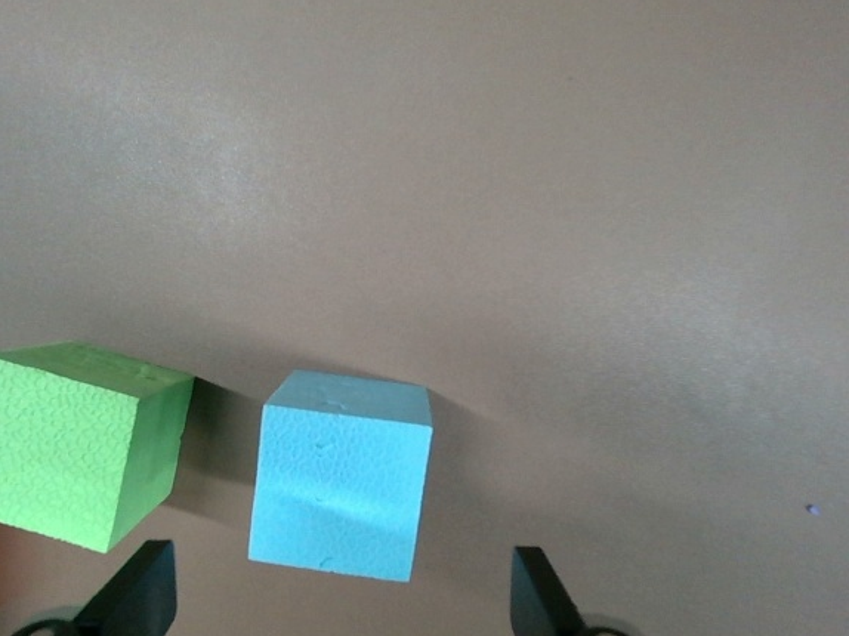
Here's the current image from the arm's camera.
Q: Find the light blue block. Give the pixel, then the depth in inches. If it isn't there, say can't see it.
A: (342, 474), 7.9 in
